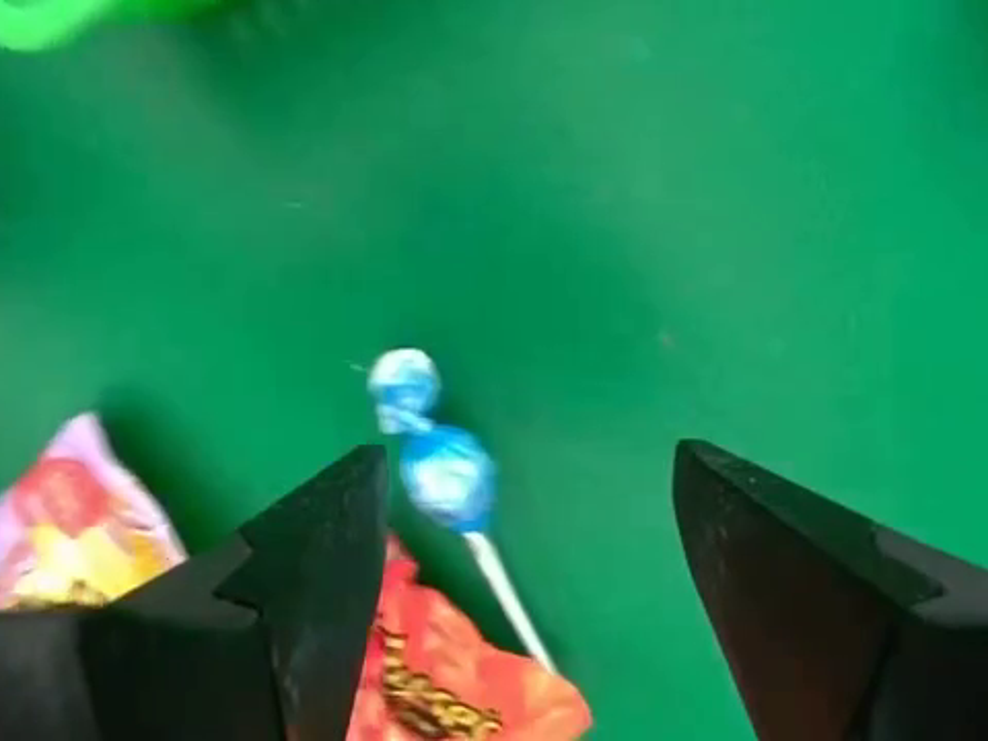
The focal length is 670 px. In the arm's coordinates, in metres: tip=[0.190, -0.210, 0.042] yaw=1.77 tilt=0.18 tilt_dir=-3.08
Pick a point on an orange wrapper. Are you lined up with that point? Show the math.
Orange wrapper: at (445, 669)
Spot straight below the gripper: (503, 409)
Gap right in the image ~ -0.014 m
Gap up in the image ~ -0.057 m
Image right, in the arm's axes = (cos(yaw), sin(yaw)) = (cos(1.77), sin(1.77)) = (-0.198, 0.980)
Image up, in the arm's axes = (-sin(yaw), cos(yaw)) = (-0.980, -0.198)
Move = gap right * image right + gap up * image up = -0.014 * (-0.198, 0.980) + (-0.057) * (-0.980, -0.198) = (0.059, -0.002) m
Goal = tip + move = (0.190, -0.210) + (0.059, -0.002) = (0.249, -0.212) m
Distance to move = sqrt(0.059**2 + (-0.002)**2) = 0.059 m
Lined up (within 0.02 m)? 0.059 >= 0.02, so no
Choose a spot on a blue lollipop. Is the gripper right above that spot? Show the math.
Blue lollipop: at (441, 478)
Spot straight below the gripper: (503, 409)
Gap right in the image ~ -0.015 m
Gap up in the image ~ -0.011 m
Image right, in the arm's axes = (cos(yaw), sin(yaw)) = (cos(1.77), sin(1.77)) = (-0.198, 0.980)
Image up, in the arm's axes = (-sin(yaw), cos(yaw)) = (-0.980, -0.198)
Move = gap right * image right + gap up * image up = -0.015 * (-0.198, 0.980) + (-0.011) * (-0.980, -0.198) = (0.014, -0.013) m
Goal = tip + move = (0.190, -0.210) + (0.014, -0.013) = (0.204, -0.223) m
Distance to move = sqrt(0.014**2 + (-0.013)**2) = 0.019 m
Lined up (within 0.02 m)? 0.019 < 0.02, so yes
